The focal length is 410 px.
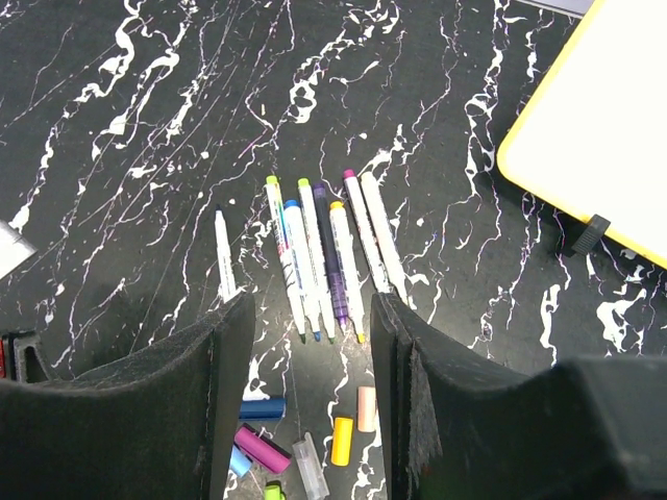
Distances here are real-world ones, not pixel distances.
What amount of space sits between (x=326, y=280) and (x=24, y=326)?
22.8cm

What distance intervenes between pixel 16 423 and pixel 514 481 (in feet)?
0.17

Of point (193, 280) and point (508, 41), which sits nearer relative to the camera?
point (193, 280)

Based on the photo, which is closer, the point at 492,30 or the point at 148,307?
the point at 148,307

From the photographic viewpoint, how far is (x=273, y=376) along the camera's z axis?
30.3 cm

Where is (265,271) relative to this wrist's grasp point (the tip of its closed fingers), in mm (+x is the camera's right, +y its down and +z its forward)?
(-46, -3, 173)

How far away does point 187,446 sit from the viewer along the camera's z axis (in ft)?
0.24

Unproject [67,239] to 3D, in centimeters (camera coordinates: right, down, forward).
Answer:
(-21.1, -1.2, 32.0)

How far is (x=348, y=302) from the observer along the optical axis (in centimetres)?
31.1

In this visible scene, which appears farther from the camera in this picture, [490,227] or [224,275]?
[490,227]

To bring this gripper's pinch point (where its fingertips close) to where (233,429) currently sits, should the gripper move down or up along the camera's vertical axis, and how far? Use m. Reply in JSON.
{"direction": "down", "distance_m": 0.032}

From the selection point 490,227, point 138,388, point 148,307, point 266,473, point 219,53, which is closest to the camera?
point 138,388

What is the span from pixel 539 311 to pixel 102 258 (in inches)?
13.68

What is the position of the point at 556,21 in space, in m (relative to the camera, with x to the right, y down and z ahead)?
(0.218, -0.229, 0.399)

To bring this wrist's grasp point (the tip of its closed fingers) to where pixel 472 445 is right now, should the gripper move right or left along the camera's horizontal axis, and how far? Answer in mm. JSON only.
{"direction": "right", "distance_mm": 27}

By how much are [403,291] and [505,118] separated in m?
0.19

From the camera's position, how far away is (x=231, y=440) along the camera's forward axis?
111mm

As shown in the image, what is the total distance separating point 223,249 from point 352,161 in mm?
130

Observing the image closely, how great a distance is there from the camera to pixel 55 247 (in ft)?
1.04

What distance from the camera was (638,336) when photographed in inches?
12.78

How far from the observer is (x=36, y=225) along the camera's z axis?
322 mm

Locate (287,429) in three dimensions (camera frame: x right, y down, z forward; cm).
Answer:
(-3.4, 12.7, 29.4)

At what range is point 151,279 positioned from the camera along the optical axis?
0.32 metres

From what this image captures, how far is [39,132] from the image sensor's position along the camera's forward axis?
341 millimetres

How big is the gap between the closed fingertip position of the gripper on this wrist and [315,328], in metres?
0.16

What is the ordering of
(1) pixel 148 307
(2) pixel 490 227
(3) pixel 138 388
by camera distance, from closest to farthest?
(3) pixel 138 388, (1) pixel 148 307, (2) pixel 490 227

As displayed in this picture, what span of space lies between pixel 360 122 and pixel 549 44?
20.7 centimetres
